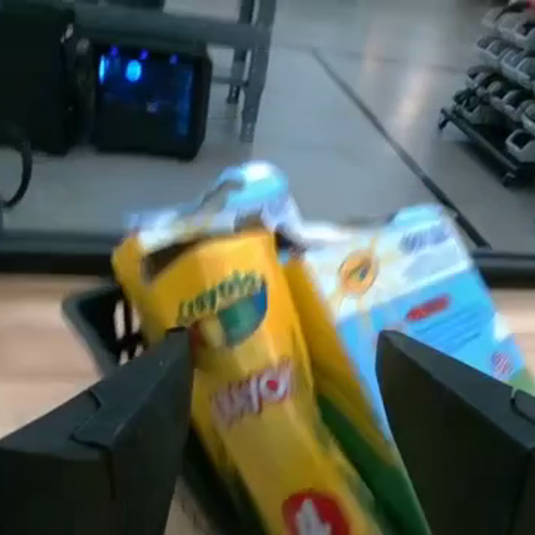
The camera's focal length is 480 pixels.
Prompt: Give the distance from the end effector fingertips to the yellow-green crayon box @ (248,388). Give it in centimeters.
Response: 1.3 centimeters.

